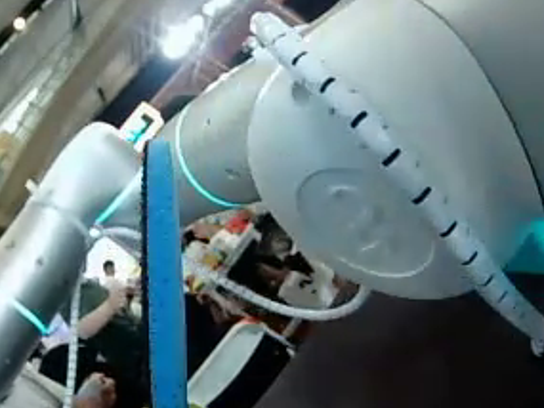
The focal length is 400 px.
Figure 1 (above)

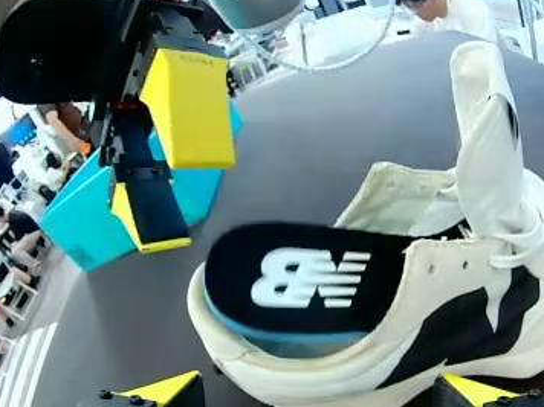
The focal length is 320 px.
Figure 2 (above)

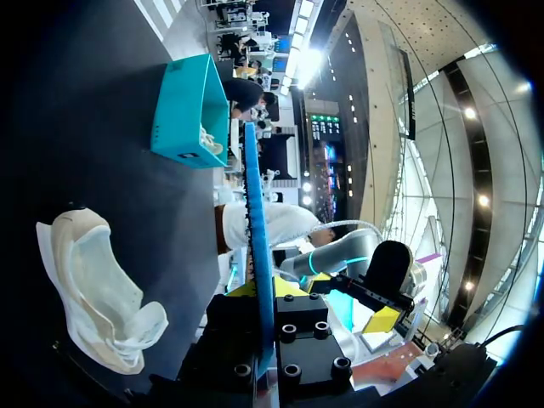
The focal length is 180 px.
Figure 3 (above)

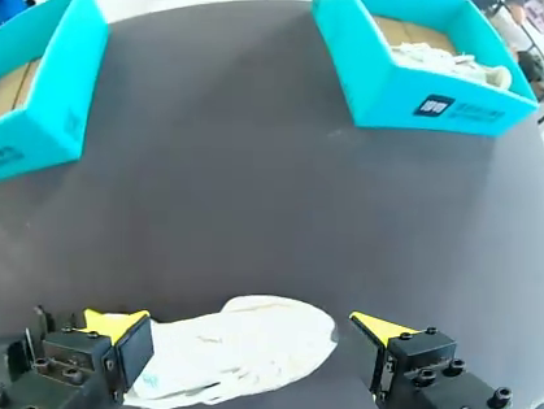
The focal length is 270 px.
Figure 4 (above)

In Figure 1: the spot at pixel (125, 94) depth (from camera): 22.4 ft
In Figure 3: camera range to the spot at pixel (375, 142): 15.7 ft
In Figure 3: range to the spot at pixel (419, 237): 13.4 ft
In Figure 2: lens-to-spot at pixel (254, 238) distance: 0.5 ft
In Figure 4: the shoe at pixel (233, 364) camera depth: 0.7 ft
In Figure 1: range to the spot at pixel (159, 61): 21.7 ft
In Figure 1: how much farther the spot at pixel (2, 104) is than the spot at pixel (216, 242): 8.5 ft
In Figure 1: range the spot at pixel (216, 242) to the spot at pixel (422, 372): 7.5 ft
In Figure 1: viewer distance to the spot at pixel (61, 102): 20.1 ft
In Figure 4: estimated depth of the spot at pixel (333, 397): 0.9 ft
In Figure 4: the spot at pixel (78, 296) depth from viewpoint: 0.9 ft
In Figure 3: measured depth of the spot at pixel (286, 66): 17.4 ft
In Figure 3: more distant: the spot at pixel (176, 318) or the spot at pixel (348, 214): the spot at pixel (348, 214)
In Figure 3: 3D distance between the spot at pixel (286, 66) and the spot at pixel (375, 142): 14.4 ft
